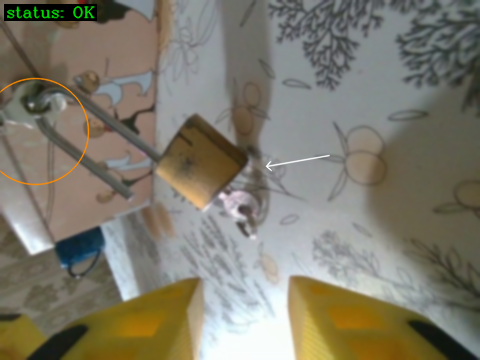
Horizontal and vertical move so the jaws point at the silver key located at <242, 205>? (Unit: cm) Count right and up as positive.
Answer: (-0.1, +1.0)
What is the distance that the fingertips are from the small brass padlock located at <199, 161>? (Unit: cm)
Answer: 4.6
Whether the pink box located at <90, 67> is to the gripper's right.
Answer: No.
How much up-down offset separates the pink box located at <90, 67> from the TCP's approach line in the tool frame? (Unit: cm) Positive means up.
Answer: +6.2
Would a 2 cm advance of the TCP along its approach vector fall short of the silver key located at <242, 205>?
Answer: Yes.
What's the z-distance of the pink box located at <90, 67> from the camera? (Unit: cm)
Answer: 13.0
